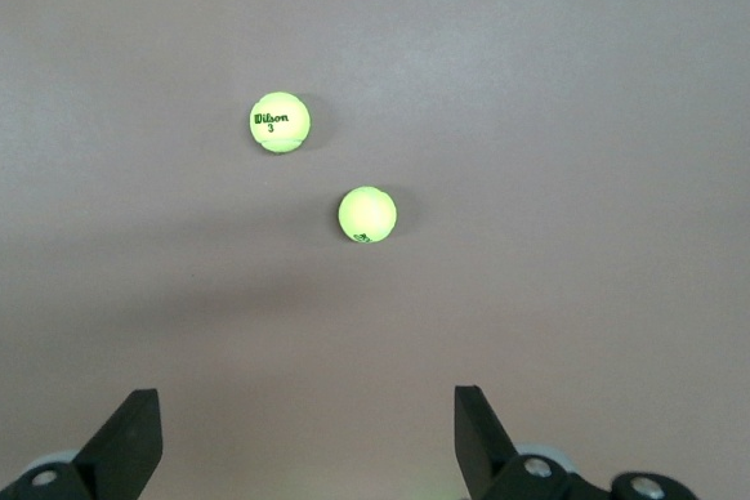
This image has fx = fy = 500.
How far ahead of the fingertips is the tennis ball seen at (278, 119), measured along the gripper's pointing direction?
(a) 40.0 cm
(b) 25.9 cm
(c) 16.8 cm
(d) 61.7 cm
(a) 40.0 cm
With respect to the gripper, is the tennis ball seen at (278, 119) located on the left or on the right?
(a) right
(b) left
(b) left
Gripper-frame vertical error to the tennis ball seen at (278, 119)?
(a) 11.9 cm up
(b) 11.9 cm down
(a) 11.9 cm up
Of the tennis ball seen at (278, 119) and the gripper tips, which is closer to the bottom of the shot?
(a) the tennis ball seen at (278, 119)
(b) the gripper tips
(b) the gripper tips
